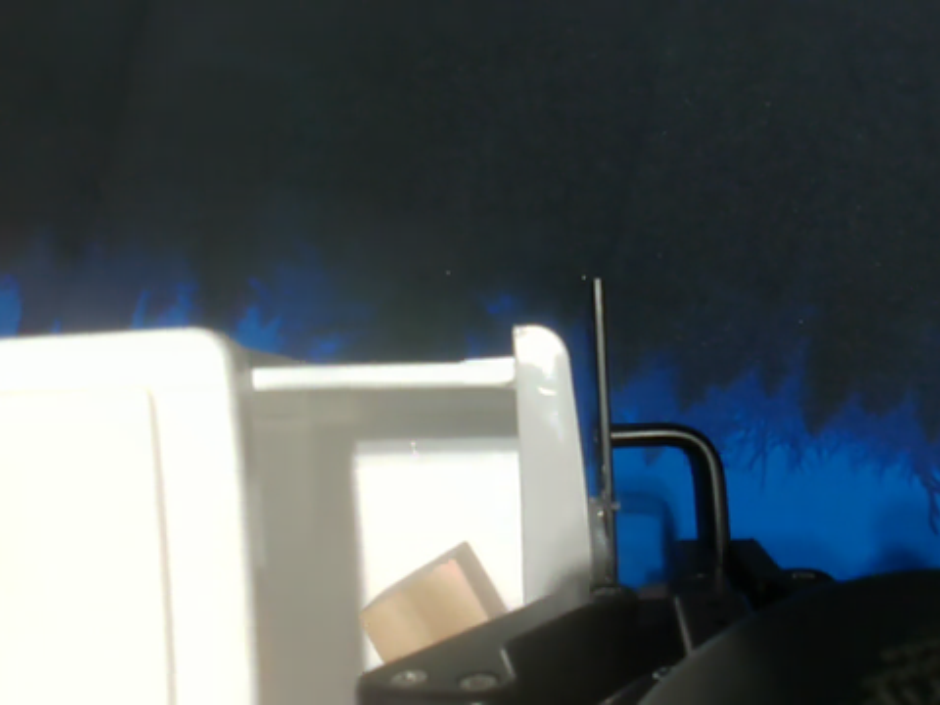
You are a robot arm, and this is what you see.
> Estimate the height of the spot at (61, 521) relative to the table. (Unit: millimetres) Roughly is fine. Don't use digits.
one hundred ninety-two millimetres
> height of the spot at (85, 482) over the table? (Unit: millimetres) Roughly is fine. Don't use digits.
one hundred ninety-two millimetres
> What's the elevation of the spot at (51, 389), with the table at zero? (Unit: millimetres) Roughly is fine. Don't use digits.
one hundred ninety-three millimetres
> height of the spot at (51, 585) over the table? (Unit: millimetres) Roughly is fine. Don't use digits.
one hundred ninety-one millimetres
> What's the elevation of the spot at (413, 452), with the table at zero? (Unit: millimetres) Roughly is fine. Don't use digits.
sixty millimetres
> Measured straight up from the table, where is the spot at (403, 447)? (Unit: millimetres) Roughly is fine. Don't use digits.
sixty millimetres
